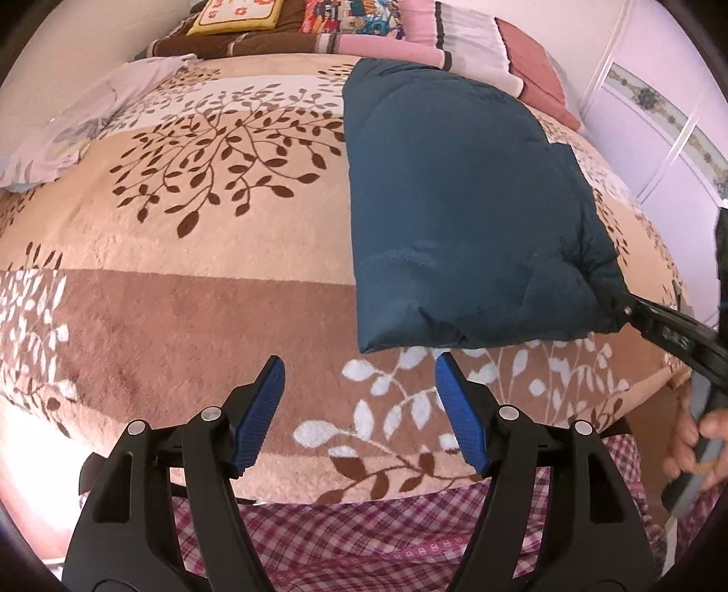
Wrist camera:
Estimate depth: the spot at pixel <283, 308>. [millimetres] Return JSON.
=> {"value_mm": 215}
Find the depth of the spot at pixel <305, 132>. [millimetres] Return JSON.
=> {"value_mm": 346}
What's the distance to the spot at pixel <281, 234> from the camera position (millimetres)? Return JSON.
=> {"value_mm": 248}
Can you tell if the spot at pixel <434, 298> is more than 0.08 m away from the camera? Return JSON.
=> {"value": true}
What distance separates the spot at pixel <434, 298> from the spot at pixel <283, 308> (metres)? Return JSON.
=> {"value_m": 0.122}
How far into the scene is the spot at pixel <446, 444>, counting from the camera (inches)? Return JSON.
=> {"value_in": 7.4}
